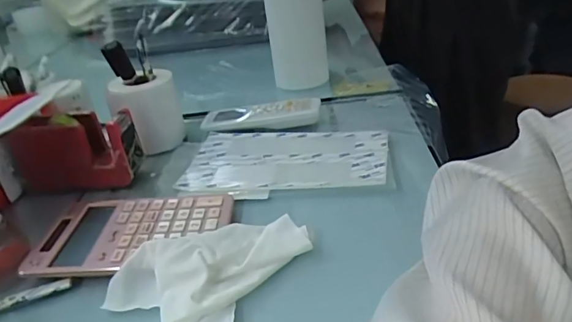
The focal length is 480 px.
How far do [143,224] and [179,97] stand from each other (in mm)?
770

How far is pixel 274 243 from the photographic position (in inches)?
15.84

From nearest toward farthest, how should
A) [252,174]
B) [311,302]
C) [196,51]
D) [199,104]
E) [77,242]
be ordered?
[311,302], [77,242], [252,174], [196,51], [199,104]

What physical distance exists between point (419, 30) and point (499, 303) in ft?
2.88

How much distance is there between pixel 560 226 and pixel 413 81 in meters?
0.45

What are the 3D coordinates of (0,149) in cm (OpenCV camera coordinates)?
(-31.9, -1.3, 53.5)

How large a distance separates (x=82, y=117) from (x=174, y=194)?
160mm

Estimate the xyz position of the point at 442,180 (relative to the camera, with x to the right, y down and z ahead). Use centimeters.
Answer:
(11.9, 1.5, 36.3)

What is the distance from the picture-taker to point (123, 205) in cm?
48.9

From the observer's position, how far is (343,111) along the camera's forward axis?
66.4cm

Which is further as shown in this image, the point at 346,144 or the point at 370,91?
the point at 370,91

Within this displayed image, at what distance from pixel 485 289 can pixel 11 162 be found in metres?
0.52

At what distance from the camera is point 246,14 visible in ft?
3.53

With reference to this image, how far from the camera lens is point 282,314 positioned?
1.186ft

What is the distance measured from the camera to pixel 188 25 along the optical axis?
1.19m

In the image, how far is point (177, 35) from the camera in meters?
1.04

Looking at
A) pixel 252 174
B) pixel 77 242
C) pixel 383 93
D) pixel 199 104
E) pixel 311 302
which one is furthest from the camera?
pixel 199 104

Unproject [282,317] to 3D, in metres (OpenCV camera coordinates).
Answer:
(-0.003, 0.118, 0.359)

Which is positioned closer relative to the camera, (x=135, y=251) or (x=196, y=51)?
(x=135, y=251)

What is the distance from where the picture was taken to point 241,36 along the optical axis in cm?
110.1

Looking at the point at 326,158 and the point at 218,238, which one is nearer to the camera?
the point at 218,238

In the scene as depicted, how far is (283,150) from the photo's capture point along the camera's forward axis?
0.57 meters

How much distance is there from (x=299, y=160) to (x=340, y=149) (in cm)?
4.9
